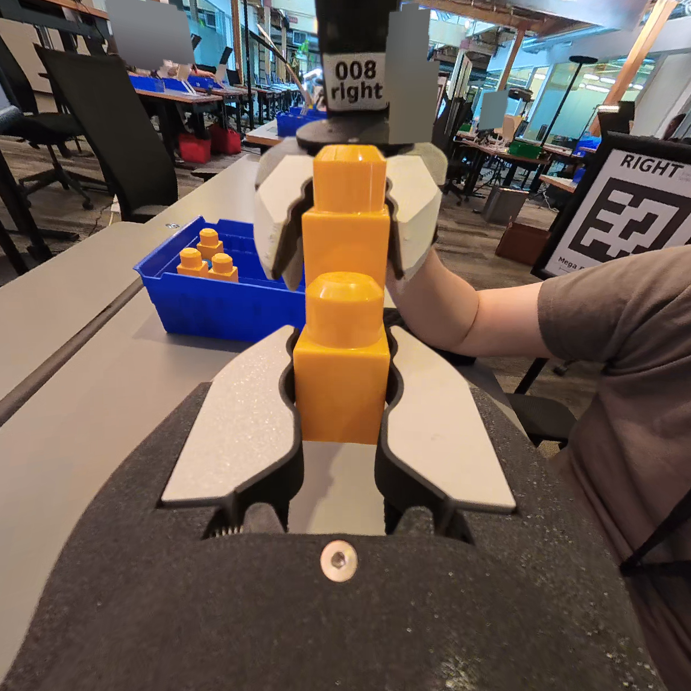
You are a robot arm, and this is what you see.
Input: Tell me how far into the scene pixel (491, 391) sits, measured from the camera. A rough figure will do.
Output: 45 cm.
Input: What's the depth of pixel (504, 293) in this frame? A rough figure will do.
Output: 42 cm.
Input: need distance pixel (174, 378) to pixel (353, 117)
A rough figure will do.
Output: 33 cm.
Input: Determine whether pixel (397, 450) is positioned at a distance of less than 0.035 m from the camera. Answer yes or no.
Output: No.
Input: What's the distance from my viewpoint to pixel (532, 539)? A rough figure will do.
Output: 6 cm.
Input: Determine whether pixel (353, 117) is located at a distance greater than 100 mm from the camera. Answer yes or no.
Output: Yes.
